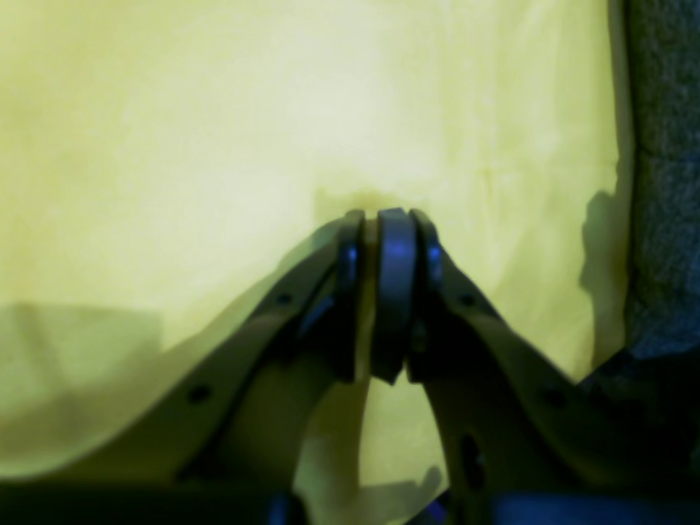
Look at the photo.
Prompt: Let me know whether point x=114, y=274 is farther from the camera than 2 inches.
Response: yep

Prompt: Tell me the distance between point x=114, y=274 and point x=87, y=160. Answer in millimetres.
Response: Best guess: 25 millimetres.

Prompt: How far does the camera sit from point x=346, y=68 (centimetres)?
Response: Point x=346, y=68 sits about 11 centimetres away.

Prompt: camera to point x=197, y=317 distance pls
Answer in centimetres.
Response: That's 10 centimetres.

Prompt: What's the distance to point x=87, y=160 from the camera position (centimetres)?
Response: I'd estimate 9 centimetres.

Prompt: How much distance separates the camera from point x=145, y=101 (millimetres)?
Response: 92 millimetres.

